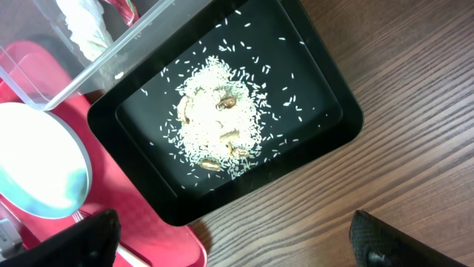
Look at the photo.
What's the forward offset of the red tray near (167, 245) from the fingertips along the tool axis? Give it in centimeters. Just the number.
19.5
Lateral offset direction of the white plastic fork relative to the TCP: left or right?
left
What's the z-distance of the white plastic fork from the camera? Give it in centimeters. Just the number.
38.1
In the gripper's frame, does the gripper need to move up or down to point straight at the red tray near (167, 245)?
down
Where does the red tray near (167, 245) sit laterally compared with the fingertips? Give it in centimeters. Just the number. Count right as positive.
-10.7
